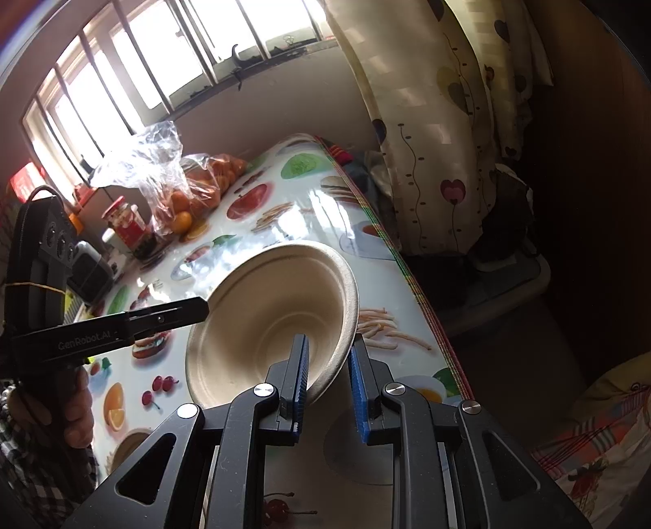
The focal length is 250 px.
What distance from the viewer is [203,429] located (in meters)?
0.062

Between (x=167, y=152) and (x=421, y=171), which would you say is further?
(x=167, y=152)

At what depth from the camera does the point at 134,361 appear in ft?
0.818

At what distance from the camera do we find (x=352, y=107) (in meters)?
0.518

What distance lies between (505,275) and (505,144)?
378mm

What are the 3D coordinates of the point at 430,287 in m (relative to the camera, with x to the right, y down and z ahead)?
(0.226, 0.022, 0.511)

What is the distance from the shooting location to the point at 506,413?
0.456 m

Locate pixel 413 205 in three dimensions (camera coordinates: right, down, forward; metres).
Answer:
(0.144, -0.118, 0.384)

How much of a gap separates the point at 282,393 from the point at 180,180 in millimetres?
459

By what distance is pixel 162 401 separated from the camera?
199 millimetres

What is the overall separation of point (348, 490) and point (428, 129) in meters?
0.410

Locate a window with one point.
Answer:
(162, 53)

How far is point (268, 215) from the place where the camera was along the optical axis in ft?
1.072

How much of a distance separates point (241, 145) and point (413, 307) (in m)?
0.575

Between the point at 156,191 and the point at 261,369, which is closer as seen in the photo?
the point at 261,369

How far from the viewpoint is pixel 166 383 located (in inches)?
8.34

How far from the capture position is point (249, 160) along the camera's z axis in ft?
1.858

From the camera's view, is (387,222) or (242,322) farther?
(387,222)
